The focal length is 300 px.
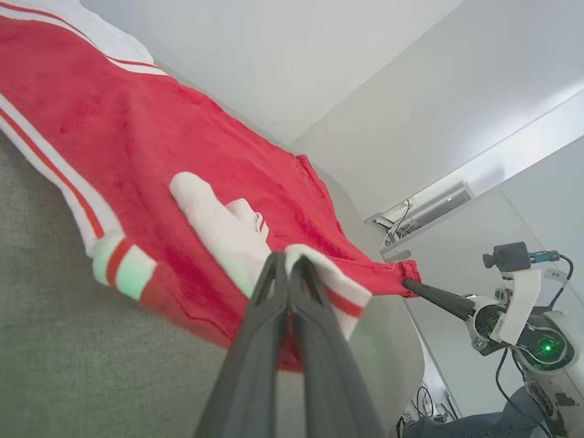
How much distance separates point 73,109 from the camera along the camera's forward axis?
0.20 m

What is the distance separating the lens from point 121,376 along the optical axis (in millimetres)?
152

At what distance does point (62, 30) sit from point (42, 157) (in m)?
0.13

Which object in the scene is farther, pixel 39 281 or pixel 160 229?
pixel 160 229

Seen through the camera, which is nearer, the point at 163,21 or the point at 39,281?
the point at 39,281

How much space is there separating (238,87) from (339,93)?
24.3 cm

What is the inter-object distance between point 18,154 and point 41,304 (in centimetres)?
9.0

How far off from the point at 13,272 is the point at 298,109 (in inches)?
26.03

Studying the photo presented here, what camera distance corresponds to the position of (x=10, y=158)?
161mm

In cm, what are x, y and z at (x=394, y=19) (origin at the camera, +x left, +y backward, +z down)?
(-20.2, -58.8, -39.4)

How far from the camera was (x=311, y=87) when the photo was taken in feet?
2.20

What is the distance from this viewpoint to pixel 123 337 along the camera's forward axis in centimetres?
16.2

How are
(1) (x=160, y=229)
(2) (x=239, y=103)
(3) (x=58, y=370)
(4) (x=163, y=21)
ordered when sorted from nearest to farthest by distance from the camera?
(3) (x=58, y=370)
(1) (x=160, y=229)
(4) (x=163, y=21)
(2) (x=239, y=103)

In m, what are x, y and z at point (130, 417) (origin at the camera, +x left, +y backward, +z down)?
(0.084, -0.147, 0.104)

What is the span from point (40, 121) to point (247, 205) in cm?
18.2

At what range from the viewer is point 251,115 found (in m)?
0.68

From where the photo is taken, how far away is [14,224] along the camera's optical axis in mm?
147

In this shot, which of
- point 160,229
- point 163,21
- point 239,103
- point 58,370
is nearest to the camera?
point 58,370

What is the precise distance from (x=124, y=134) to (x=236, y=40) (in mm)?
405

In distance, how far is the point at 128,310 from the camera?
171mm

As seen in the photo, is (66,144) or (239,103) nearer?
(66,144)

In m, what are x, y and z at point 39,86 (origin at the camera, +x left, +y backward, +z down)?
(0.163, -0.189, -0.087)

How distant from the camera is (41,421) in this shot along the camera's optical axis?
11.9cm
